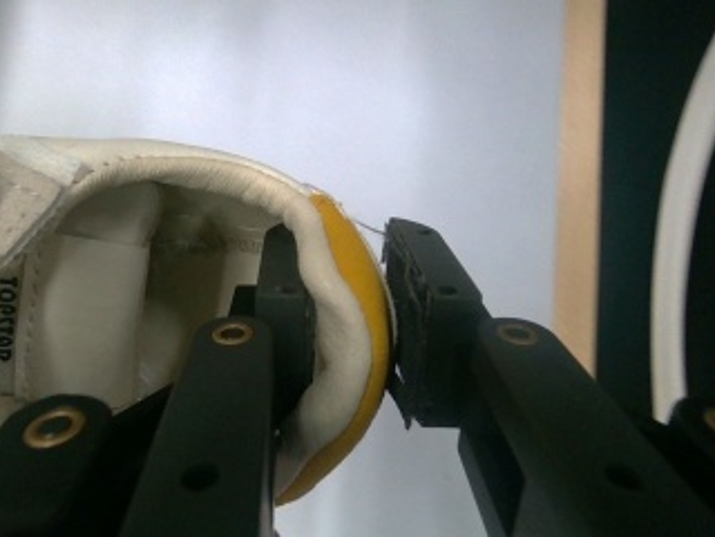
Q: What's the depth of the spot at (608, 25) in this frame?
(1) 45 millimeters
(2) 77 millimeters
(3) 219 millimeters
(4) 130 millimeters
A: (3) 219 millimeters
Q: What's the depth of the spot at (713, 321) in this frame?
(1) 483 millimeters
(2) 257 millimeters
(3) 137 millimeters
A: (2) 257 millimeters
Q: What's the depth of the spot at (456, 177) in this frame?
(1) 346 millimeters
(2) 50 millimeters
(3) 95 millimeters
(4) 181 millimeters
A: (4) 181 millimeters
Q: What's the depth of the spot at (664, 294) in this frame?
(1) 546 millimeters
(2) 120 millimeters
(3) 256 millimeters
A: (3) 256 millimeters
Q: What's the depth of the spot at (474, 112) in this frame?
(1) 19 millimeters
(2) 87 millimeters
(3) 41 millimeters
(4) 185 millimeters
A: (4) 185 millimeters
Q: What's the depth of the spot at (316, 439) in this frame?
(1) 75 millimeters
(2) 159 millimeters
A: (1) 75 millimeters
